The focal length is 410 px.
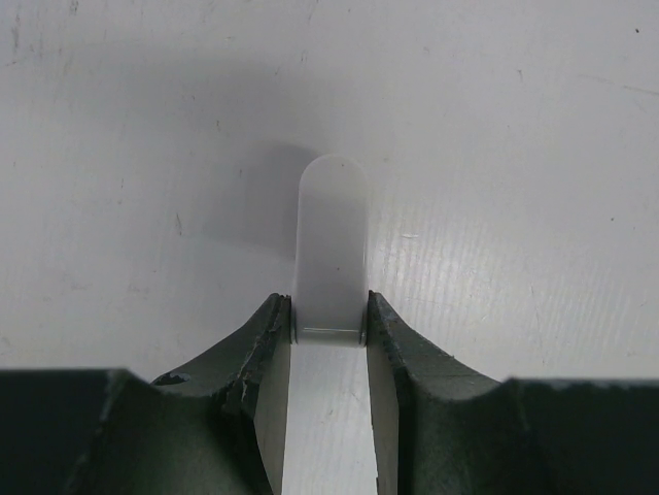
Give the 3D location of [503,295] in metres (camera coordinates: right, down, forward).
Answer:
(0.078, 0.020, 0.182)

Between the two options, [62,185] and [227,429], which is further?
[62,185]

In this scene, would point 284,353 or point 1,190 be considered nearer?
point 284,353

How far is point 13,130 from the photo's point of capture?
16.4 centimetres

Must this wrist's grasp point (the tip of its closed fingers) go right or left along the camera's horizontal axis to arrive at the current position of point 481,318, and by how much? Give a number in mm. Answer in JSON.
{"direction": "right", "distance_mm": 68}

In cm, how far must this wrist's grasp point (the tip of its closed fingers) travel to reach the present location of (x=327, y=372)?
4.8

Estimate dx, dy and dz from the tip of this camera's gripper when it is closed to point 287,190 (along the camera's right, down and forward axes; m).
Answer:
(-0.018, -0.044, 0.023)

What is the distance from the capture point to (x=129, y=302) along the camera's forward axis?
174 millimetres

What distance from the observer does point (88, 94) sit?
164mm

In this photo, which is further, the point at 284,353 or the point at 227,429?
the point at 284,353

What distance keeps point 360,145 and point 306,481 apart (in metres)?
0.154

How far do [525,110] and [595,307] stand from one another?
0.095 meters

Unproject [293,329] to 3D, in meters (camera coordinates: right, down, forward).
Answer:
(-0.011, 0.024, 0.123)

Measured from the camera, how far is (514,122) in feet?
0.570

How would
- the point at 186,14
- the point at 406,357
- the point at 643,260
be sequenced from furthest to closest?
the point at 643,260
the point at 186,14
the point at 406,357

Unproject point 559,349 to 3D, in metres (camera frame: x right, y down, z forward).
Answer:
(0.107, 0.045, 0.186)

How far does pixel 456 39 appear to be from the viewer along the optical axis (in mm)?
169

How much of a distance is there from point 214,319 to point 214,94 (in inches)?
3.74

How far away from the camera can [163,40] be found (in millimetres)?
163

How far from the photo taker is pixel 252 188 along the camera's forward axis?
0.561 ft

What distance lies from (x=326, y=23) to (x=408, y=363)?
5.69 inches

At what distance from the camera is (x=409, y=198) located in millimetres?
175

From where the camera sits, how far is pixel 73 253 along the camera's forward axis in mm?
170

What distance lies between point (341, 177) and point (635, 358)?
0.563 feet

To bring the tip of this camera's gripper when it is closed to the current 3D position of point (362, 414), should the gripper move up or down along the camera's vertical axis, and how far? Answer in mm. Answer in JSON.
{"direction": "down", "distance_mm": 56}

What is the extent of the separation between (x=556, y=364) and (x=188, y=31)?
0.715ft

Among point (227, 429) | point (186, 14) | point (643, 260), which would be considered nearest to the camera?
point (227, 429)
